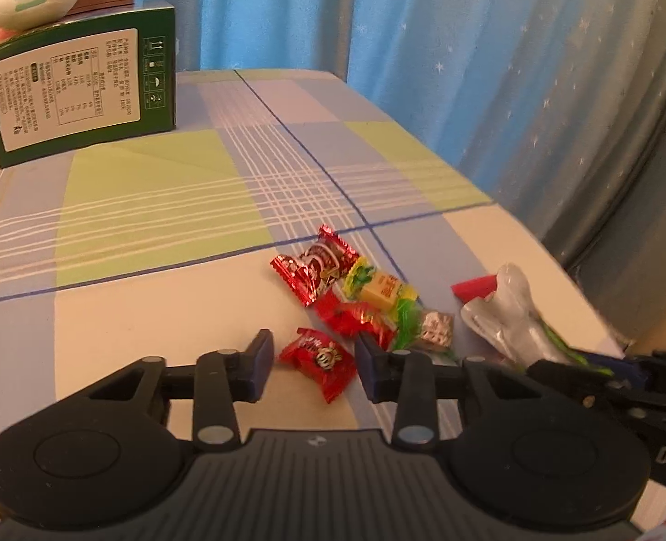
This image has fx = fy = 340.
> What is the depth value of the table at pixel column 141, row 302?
roughly 6.7 inches
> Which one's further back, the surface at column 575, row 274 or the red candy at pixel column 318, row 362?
the surface at column 575, row 274
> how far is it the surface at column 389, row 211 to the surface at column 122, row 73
roughly 10.6 inches
